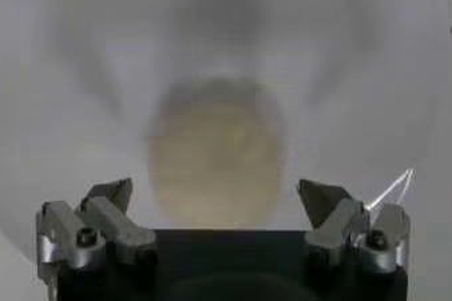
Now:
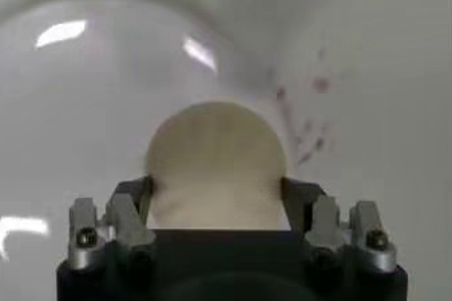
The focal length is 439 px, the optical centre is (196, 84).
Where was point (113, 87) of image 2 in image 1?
out of view
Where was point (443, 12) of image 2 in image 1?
out of view
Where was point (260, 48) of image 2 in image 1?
out of view
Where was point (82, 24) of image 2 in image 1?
out of view
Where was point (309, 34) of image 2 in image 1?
out of view
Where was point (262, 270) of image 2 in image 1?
on the gripper
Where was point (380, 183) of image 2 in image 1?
out of view
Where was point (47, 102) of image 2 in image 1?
out of view
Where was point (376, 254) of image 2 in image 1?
on the gripper
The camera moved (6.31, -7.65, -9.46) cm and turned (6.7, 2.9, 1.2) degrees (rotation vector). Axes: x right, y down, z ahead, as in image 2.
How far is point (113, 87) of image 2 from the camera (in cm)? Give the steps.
In image 1: out of view, so can't triangulate
Depth ≈ 38.6 cm
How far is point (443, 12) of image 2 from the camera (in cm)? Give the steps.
In image 1: out of view, so can't triangulate
Depth ≈ 44.6 cm
